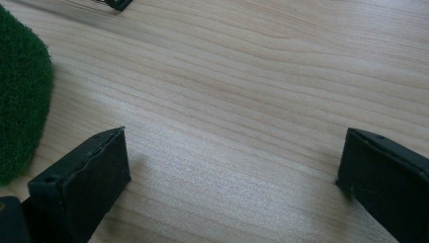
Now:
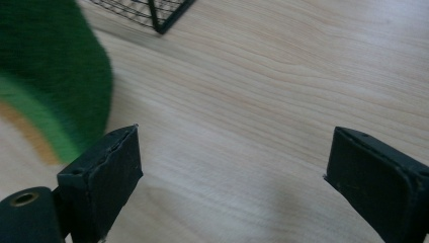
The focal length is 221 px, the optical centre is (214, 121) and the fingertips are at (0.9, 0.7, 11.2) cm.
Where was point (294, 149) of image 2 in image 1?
[293, 150]
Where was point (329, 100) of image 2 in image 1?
[335, 82]
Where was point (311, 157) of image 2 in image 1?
[315, 159]
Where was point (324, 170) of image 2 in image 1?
[334, 173]
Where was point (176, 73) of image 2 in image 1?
[137, 58]
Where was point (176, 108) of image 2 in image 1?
[135, 105]
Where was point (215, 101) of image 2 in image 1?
[186, 92]
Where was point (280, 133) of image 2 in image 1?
[273, 129]
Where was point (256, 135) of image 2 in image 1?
[241, 134]
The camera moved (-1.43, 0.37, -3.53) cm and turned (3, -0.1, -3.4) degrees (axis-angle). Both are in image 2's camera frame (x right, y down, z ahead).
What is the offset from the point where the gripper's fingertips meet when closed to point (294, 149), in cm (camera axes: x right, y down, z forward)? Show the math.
Match in image 1: (293, 150)
Lens distortion: small
Without the rotation = (293, 150) rotated by (-3, 0.1, 3.4) degrees = (292, 167)
Disparity in y = 167 − 149 = 18 px
Pixels from centre = 167 − 121 = 46 px
Depth = (focal length × move down − pixels from centre × move ahead) / disparity = (221 × 0.37 − 46 × (-3.53)) / 18 = (81.77 − (-162.38)) / 18 = 244.15 / 18 = 13.6 cm
Right of the camera = (x − centre x) × depth / focal length = (294 − 214) × 13.6 / 221 = 4.9 cm
Down from the camera = (y − centre y) × depth / focal length = (149 − 121) × 13.6 / 221 = 1.7 cm
From the fingertips = (right, down, depth) − fingertips = (4.9, 1.7, 13.6) − (0.9, 0.7, 11.2) = (4.0, 1.0, 2.4) cm
Would the fingertips close on that exact spot? no
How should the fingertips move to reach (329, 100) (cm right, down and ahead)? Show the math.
Match in image 1: (335, 82)
Lens distortion: small
Without the rotation = (335, 82) rotated by (-3, 0.1, 3.4) degrees = (336, 101)
Disparity in x = 336 − 329 = 7 px, too small to triangulate
Estimated depth ≈ 15.5 cm
Right of the camera = (x − centre x) × depth / focal length = (329 − 214) × 15.5 / 221 = 8.1 cm
Down from the camera = (y − centre y) × depth / focal length = (100 − 121) × 15.5 / 221 = -1.5 cm
From the fingertips = (right, down, depth) − fingertips = (8.1, -1.5, 15.5) − (0.9, 0.7, 11.2) = (7.2, -2.2, 4.3) cm
Would the fingertips close on that exact spot? no
